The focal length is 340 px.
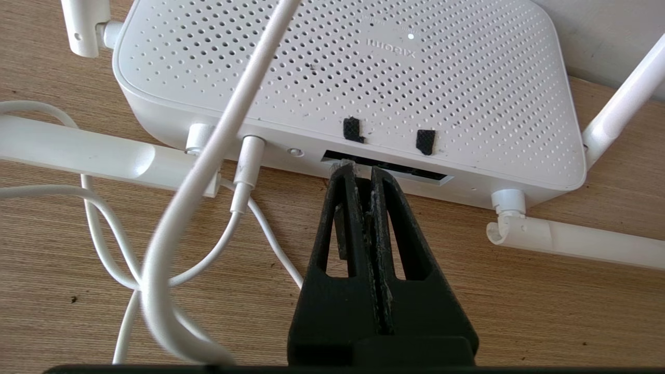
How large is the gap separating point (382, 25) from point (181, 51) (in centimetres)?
8.6

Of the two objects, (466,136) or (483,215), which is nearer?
(466,136)

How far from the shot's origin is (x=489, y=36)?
0.166 m

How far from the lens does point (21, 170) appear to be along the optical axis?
127mm

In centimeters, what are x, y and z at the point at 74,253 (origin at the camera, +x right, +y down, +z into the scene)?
(-9.5, 2.3, 12.1)

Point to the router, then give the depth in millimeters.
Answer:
(364, 68), 137 millimeters

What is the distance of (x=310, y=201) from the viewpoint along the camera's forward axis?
15.2 centimetres

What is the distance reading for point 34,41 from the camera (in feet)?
0.480

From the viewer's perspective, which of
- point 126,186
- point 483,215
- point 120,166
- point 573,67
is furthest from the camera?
point 573,67

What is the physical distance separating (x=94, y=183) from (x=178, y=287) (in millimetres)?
54

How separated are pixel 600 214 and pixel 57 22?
0.301 metres

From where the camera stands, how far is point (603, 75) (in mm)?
230

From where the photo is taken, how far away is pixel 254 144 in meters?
0.125

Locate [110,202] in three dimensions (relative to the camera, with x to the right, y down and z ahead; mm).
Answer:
(-88, 4, 131)

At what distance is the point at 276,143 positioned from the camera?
13.0 cm

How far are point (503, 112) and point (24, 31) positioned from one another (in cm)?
21.6

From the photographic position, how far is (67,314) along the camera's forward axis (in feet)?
0.376

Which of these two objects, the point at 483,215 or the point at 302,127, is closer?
the point at 302,127
